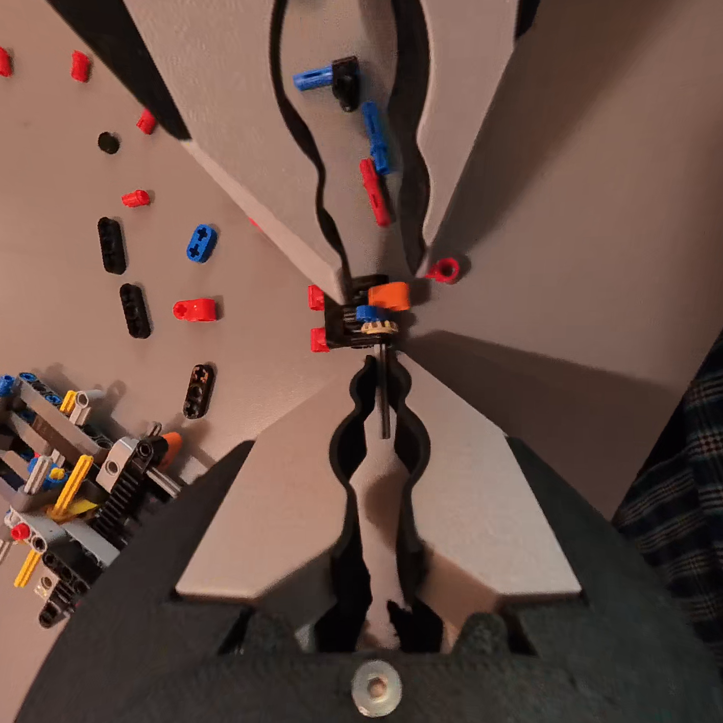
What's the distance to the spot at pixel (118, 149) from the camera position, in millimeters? 190 mm.
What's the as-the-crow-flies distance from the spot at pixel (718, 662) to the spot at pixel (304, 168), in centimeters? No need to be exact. Estimated: 27 cm.
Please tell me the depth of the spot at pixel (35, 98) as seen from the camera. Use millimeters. It's 202 mm away.
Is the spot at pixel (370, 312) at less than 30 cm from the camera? Yes.
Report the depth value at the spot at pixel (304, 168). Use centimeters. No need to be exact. Somewhere near 9 cm.
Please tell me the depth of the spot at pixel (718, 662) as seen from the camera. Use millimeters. 170 mm or so.
